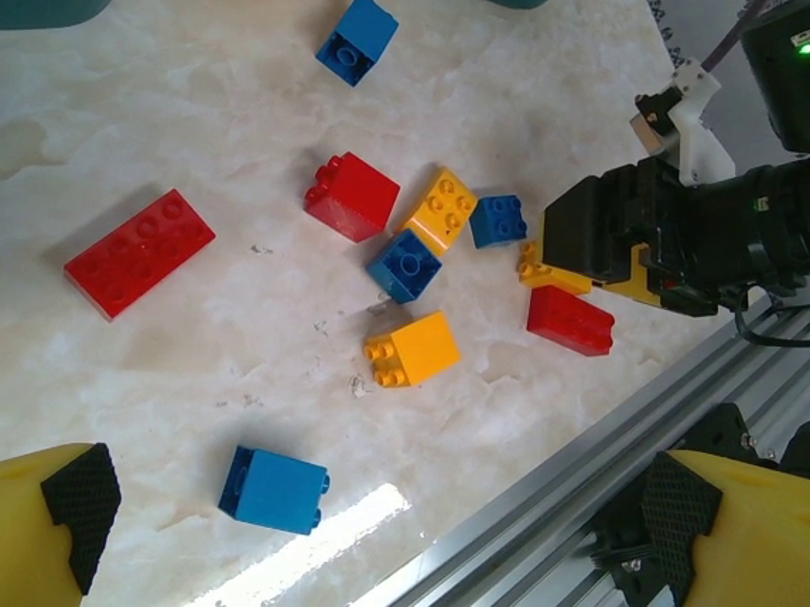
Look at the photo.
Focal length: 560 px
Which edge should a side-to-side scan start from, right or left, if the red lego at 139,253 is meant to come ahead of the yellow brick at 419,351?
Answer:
left
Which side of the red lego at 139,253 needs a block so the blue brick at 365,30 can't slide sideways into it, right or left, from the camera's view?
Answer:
right
